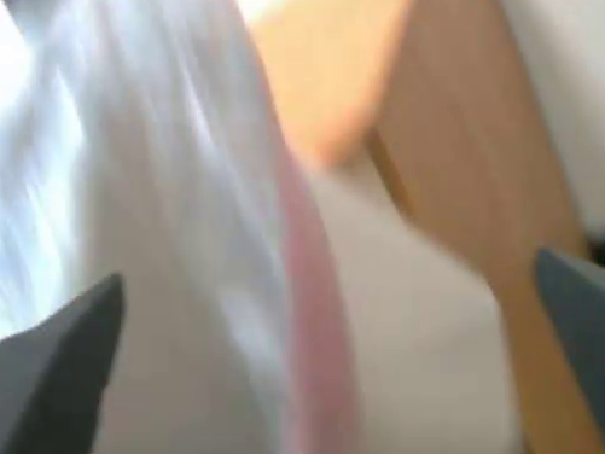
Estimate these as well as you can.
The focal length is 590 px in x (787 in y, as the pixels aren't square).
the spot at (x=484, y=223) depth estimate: 49 centimetres
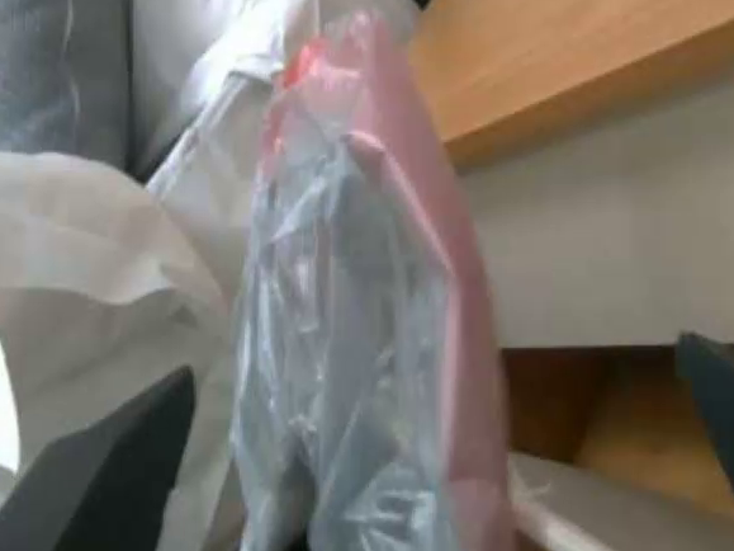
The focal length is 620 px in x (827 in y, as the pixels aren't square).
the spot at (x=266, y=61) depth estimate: 59 centimetres
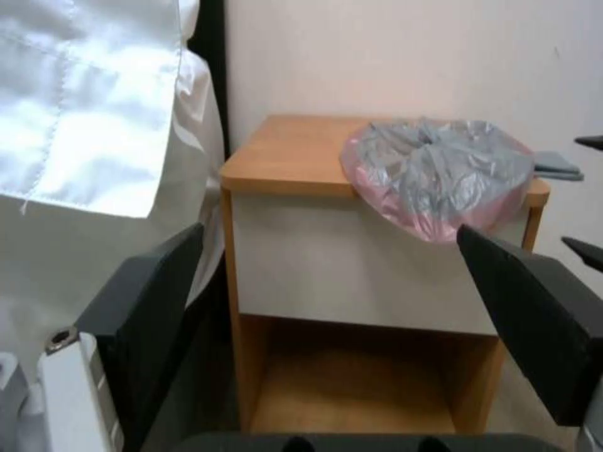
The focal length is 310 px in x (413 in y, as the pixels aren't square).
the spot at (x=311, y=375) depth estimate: 65 centimetres
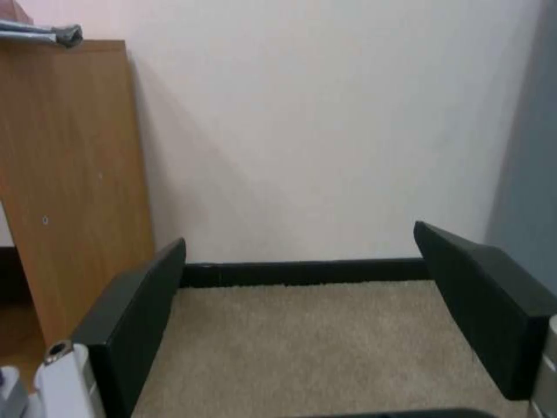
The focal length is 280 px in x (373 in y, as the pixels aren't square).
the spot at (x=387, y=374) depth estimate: 56 centimetres
